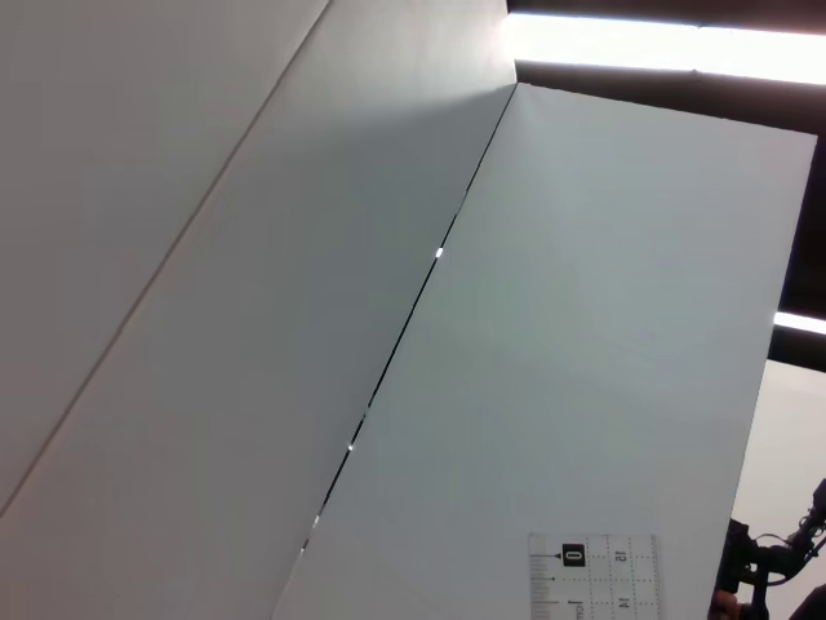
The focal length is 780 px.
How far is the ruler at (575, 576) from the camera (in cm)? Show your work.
Physical size ≈ 12.3 cm
Edges: (531, 576), (658, 576)
Size in pixels = 658 − 531 = 127 px
Depth = focal length × physical size ÷ size in pixels = 780 × 12.3 ÷ 127 = 75.5 cm
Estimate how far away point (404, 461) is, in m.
0.86
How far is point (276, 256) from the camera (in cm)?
65.7
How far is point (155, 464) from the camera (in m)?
0.59
